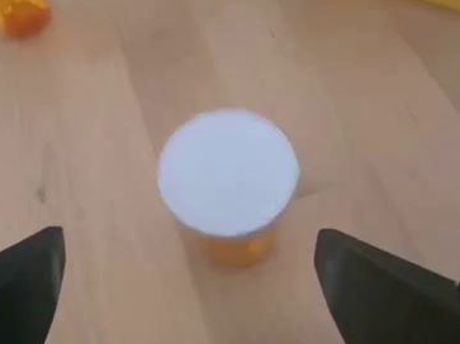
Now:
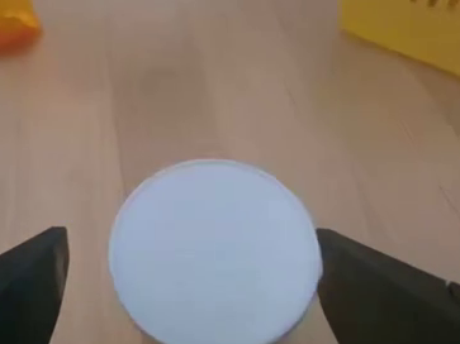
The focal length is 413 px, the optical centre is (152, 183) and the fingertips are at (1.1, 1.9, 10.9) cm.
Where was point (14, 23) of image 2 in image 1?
[26, 6]
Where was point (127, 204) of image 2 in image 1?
[161, 158]
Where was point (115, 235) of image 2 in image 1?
[159, 179]
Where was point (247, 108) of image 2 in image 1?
[240, 53]
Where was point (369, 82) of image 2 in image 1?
[340, 15]
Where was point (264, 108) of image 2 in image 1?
[253, 51]
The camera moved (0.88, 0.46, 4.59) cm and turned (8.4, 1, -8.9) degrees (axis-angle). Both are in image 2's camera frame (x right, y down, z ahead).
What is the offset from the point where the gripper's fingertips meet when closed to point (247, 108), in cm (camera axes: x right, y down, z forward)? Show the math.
Same point in image 1: (240, 53)
Lens distortion: small
With the camera's turn undone = (240, 53) rotated by (-8.4, -1, 8.9) degrees = (244, 131)
Parallax in y = 131 − 108 = 23 px
Pixels from centre = 131 − 183 = -52 px
Depth = (focal length × move down − pixels from centre × move ahead) / parallax = (413 × 0.46 − (-52) × 4.59) / 23 = (189.98 − (-238.68)) / 23 = 428.66 / 23 = 18.6 cm
Right of the camera = (x − centre x) × depth / focal length = (247 − 152) × 18.6 / 413 = 4.3 cm
Down from the camera = (y − centre y) × depth / focal length = (108 − 183) × 18.6 / 413 = -3.4 cm
Offset = (right, down, depth) − fingertips = (4.3, -3.4, 18.6) − (1.1, 1.9, 10.9) = (3.2, -5.3, 7.7) cm
If I closed now, would that point be between the fingertips? no
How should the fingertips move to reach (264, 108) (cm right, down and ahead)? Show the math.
Same point in image 1: (253, 51)
Lens distortion: small
With the camera's turn undone = (253, 51) rotated by (-8.4, -1, 8.9) degrees = (256, 131)
Parallax in y = 131 − 108 = 23 px
Pixels from centre = 131 − 183 = -52 px
Depth = (focal length × move down − pixels from centre × move ahead) / parallax = (413 × 0.46 − (-52) × 4.59) / 23 = (189.98 − (-238.68)) / 23 = 428.66 / 23 = 18.6 cm
Right of the camera = (x − centre x) × depth / focal length = (264 − 152) × 18.6 / 413 = 5.0 cm
Down from the camera = (y − centre y) × depth / focal length = (108 − 183) × 18.6 / 413 = -3.4 cm
Offset = (right, down, depth) − fingertips = (5.0, -3.4, 18.6) − (1.1, 1.9, 10.9) = (3.9, -5.3, 7.7) cm
If I closed now, would that point be between the fingertips? no
